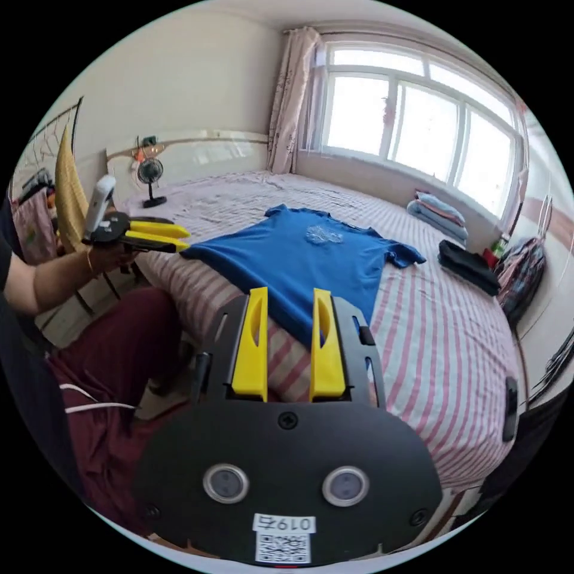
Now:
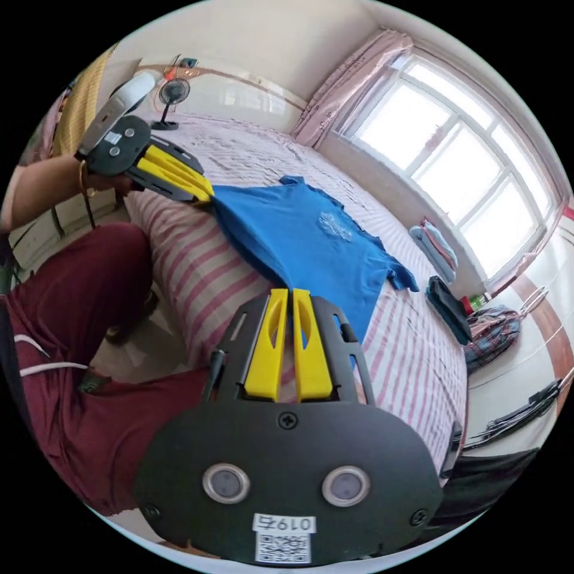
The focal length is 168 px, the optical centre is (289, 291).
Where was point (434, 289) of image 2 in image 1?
[444, 252]
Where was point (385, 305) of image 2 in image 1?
[391, 286]
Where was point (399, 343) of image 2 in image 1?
[414, 316]
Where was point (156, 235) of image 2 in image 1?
[175, 291]
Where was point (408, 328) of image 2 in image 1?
[423, 300]
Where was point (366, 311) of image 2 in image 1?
[369, 297]
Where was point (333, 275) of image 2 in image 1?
[328, 277]
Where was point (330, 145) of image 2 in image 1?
[304, 163]
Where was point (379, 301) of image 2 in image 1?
[382, 284]
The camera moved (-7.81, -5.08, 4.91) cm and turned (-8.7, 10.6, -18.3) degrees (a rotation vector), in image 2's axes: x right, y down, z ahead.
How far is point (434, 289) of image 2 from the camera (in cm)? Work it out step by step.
Match in image 1: (444, 252)
Lens distortion: too large to triangulate
Estimated depth ≈ 74.6 cm
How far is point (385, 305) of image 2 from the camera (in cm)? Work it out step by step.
Match in image 1: (391, 286)
Lens distortion: too large to triangulate
Estimated depth ≈ 51.1 cm
